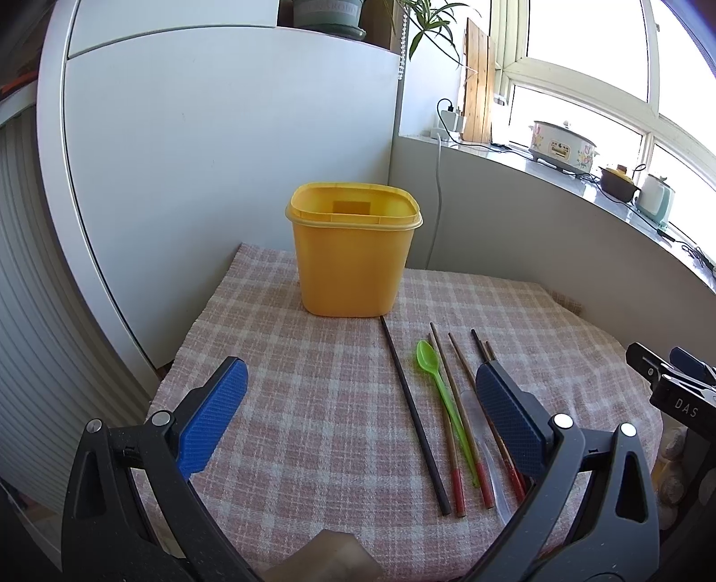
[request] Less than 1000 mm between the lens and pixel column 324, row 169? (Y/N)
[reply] Y
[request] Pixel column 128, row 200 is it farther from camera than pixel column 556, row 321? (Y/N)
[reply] N
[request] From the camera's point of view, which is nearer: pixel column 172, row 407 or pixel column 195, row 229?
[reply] pixel column 172, row 407
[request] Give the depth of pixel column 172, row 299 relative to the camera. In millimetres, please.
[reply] ~370 mm
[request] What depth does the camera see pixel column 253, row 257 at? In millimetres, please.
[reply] ~423 mm
